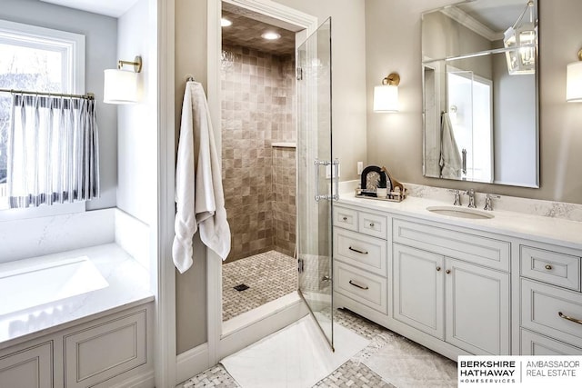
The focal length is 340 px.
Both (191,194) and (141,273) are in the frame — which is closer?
(191,194)

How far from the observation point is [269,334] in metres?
2.42

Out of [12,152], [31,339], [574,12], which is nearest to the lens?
[31,339]

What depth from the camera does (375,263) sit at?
2447 mm

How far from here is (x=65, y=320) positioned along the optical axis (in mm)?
1623

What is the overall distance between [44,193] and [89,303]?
3.98 ft

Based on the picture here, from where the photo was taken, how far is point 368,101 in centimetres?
305

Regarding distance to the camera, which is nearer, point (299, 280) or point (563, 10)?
point (563, 10)

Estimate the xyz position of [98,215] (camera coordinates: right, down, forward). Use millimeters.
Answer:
(-1599, 181, 2850)

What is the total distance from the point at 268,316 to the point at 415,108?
1945 mm

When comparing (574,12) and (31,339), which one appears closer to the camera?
(31,339)

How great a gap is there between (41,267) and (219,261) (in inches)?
53.4

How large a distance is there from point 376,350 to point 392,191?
1.17 metres

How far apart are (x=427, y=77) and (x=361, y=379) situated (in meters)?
2.15

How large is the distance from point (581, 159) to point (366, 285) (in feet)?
5.00

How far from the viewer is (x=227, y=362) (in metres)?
2.12

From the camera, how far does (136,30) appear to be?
2.46m

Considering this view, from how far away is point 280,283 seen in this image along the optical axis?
10.7 ft

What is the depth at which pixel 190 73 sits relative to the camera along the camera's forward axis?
1.89 m

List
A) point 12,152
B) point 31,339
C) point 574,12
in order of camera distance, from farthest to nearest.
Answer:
point 12,152, point 574,12, point 31,339

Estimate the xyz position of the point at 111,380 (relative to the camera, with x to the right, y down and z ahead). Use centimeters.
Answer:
(-93, 96, 177)

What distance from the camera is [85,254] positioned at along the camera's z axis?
265cm

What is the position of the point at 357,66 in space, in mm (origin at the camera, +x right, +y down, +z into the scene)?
(579, -1103, 2969)
